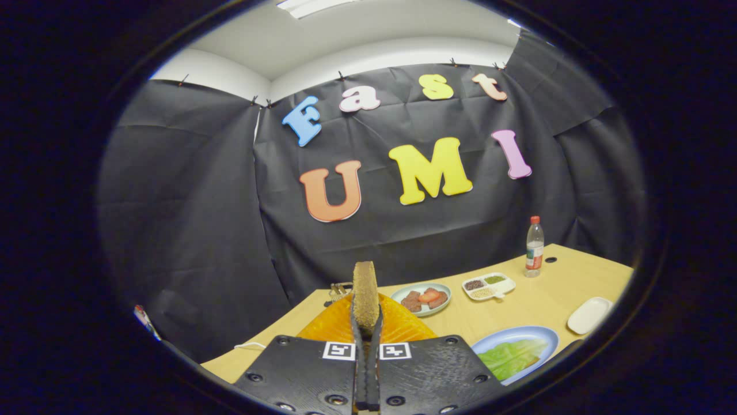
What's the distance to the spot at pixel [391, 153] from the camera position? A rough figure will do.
The camera is 87 cm from the spot at pixel [391, 153].
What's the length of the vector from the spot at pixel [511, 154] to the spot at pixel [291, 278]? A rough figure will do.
approx 139 cm
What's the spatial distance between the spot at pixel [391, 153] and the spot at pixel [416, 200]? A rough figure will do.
That's roughly 29 cm.
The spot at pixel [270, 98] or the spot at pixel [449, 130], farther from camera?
The spot at pixel [270, 98] sits farther back.
